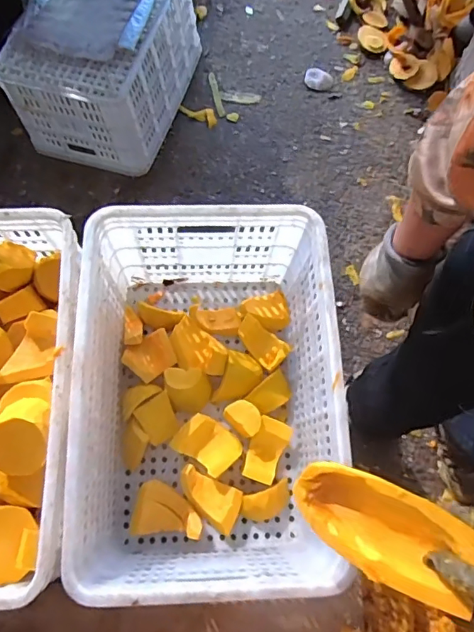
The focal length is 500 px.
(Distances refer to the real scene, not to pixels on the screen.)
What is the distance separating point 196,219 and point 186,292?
0.845 ft

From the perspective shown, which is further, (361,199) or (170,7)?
(361,199)

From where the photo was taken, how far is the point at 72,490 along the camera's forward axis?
0.631m

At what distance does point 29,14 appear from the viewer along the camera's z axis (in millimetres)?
1153

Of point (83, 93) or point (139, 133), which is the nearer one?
point (83, 93)

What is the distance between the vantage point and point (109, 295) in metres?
0.836

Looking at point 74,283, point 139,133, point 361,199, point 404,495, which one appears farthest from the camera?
point 361,199

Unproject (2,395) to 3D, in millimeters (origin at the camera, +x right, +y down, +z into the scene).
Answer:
(-337, 113, 715)

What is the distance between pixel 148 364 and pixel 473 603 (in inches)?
23.83

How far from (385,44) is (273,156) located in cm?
55.0

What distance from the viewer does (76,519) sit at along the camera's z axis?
2.078 ft

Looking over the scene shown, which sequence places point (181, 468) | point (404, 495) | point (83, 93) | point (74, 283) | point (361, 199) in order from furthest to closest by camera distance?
point (361, 199) → point (83, 93) → point (181, 468) → point (74, 283) → point (404, 495)

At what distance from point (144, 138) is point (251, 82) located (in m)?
0.421

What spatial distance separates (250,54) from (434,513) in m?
1.428

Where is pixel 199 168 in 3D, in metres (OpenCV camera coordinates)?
(-0.107, -0.418, 1.393)

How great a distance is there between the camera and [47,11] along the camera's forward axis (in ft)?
3.858

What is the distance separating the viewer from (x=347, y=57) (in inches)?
60.79

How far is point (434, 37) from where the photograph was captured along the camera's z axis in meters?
1.558

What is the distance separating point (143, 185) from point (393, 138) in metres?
0.749

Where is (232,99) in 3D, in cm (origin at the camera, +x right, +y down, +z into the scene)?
(-1.3, -64.7, 146.4)

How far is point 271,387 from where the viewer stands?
3.009ft

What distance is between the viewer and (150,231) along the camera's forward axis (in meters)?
0.791

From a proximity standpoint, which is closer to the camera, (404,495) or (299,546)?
(404,495)
